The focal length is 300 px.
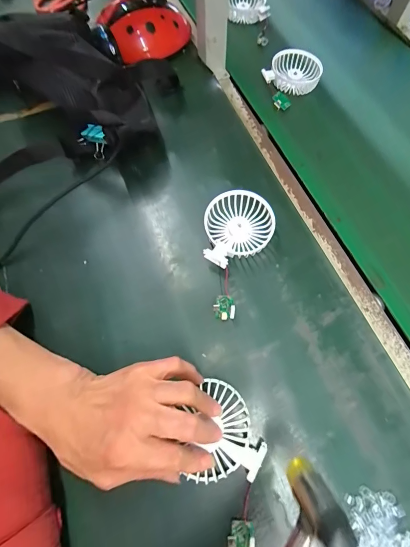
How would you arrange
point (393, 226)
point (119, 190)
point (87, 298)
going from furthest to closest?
1. point (393, 226)
2. point (119, 190)
3. point (87, 298)

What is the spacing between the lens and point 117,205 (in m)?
0.457

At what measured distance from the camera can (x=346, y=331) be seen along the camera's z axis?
1.150ft

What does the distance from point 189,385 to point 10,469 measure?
14.8 centimetres

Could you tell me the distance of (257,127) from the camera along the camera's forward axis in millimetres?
456

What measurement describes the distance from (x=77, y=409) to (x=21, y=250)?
0.239 meters

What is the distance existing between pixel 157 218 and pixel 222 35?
0.317 metres

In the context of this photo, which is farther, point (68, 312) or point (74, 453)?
point (68, 312)

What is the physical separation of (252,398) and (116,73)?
1.395 ft

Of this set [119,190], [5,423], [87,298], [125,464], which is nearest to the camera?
[125,464]

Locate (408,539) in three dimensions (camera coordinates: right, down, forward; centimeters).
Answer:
(19.1, 24.3, 29.0)

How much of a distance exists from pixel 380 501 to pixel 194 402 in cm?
21.0

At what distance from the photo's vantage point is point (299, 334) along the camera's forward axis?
1.161 feet

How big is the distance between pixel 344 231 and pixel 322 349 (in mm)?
469

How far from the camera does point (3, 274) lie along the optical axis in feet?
1.338

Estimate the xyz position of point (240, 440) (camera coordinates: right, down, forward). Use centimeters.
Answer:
(3.7, 15.7, 30.7)

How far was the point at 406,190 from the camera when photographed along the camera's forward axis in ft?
2.026

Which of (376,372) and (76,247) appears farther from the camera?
(76,247)

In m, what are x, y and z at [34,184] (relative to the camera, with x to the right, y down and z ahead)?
(-0.243, -0.134, 0.446)

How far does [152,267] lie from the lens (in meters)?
0.394

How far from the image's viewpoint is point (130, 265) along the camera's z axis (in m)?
0.398

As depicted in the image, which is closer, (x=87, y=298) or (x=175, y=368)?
(x=175, y=368)

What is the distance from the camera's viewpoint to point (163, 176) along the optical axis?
1.487ft
